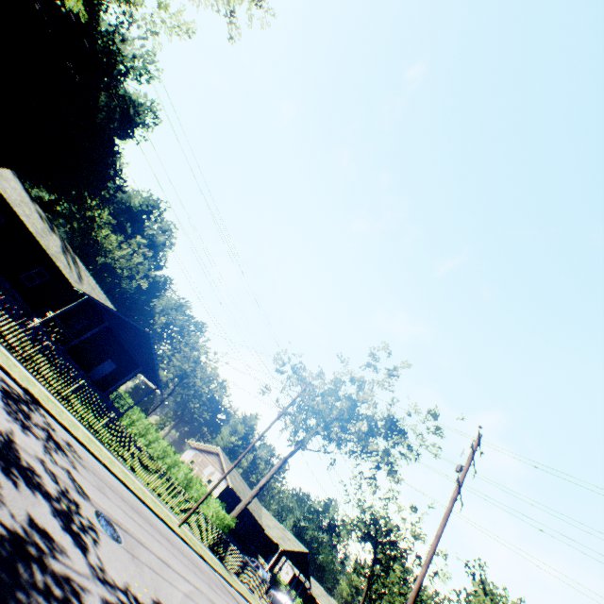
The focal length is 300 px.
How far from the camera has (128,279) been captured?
211 ft

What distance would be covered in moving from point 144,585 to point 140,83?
73.9m

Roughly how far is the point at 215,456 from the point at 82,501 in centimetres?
3835

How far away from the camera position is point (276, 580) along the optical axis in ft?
158

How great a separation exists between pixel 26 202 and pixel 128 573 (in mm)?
30789

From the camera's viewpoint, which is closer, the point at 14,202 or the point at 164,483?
the point at 164,483

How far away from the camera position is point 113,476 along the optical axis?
13.0 metres

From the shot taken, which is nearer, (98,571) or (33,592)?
(33,592)

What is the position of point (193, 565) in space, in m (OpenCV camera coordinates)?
(-4.86, 11.87, 13.59)

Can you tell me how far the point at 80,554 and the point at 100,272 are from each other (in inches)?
2772

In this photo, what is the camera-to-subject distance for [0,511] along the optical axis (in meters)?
4.58

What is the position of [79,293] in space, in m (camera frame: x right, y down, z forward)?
(-19.71, -0.71, 26.78)

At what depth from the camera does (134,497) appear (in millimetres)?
13367

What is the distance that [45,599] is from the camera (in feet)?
13.3

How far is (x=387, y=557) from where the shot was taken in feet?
142

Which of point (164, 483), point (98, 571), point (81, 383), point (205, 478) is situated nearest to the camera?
point (98, 571)

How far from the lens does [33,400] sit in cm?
1083

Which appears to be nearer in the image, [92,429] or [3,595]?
[3,595]

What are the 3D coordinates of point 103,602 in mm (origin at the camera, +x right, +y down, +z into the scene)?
(-3407, 5155, 5180)

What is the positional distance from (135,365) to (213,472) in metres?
19.1

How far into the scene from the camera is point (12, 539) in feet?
14.3

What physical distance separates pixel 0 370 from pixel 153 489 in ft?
39.5

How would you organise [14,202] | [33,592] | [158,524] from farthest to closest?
[14,202] > [158,524] > [33,592]
